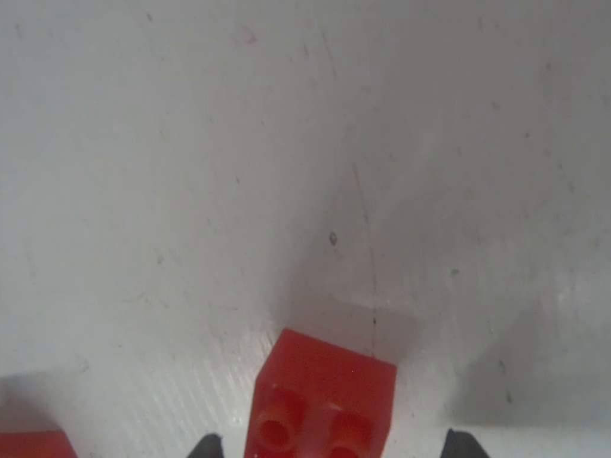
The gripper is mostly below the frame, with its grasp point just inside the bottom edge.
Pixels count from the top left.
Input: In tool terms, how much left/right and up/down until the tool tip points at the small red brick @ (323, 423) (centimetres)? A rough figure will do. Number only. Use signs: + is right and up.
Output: 0, 1
